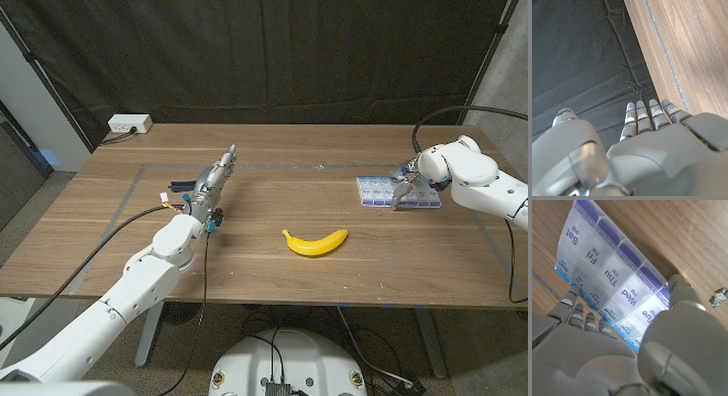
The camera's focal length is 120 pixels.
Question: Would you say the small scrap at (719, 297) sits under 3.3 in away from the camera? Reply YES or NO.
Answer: NO.

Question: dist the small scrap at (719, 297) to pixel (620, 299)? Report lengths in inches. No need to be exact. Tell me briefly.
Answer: The real-world distance between the small scrap at (719, 297) and pixel (620, 299) is approximately 4 in.

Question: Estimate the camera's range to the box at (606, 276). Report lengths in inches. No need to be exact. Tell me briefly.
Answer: The estimated depth of the box at (606, 276) from the camera is 6 in.

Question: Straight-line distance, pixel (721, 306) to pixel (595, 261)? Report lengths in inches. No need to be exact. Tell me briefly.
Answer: distance from pixel (721, 306) to pixel (595, 261) is roughly 6 in

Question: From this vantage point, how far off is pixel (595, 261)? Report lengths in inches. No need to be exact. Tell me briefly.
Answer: In this image, the depth of pixel (595, 261) is roughly 6 in.

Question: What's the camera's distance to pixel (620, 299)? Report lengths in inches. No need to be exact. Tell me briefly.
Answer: From where the picture was taken, pixel (620, 299) is about 6 in away.

